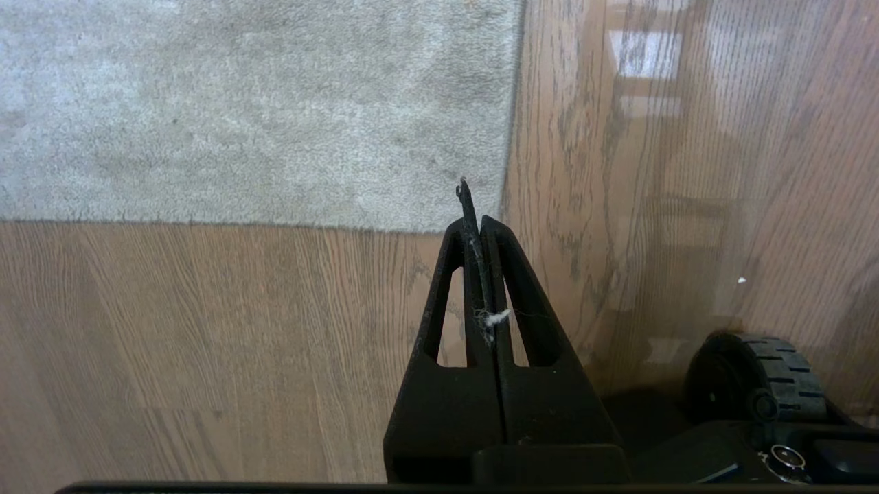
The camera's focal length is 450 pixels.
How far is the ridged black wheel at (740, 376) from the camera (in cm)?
46.4
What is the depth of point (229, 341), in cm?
57.7
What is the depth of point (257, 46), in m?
0.416
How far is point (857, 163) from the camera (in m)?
0.449
